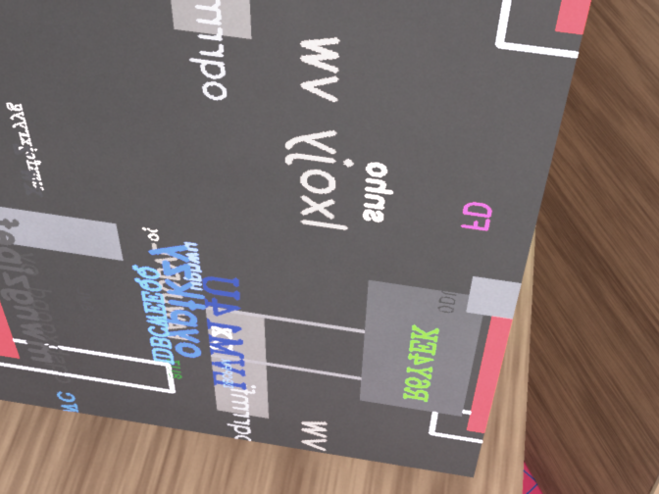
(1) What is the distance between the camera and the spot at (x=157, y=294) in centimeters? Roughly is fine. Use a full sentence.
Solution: Seen from the camera, the spot at (x=157, y=294) lies at a depth of 29 centimeters.
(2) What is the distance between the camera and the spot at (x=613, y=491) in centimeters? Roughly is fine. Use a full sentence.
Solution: Seen from the camera, the spot at (x=613, y=491) lies at a depth of 75 centimeters.
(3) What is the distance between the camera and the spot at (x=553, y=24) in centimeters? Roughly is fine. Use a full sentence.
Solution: Seen from the camera, the spot at (x=553, y=24) lies at a depth of 20 centimeters.
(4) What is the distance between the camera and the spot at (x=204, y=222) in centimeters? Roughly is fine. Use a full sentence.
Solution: Seen from the camera, the spot at (x=204, y=222) lies at a depth of 26 centimeters.
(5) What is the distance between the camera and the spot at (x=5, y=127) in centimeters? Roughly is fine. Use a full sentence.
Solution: Seen from the camera, the spot at (x=5, y=127) lies at a depth of 25 centimeters.
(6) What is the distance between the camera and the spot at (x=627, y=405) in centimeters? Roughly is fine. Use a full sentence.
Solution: Seen from the camera, the spot at (x=627, y=405) lies at a depth of 69 centimeters.
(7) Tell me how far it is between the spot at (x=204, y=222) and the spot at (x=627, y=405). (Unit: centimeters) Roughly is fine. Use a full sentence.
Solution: The straight-line distance between the spot at (x=204, y=222) and the spot at (x=627, y=405) is 49 centimeters.
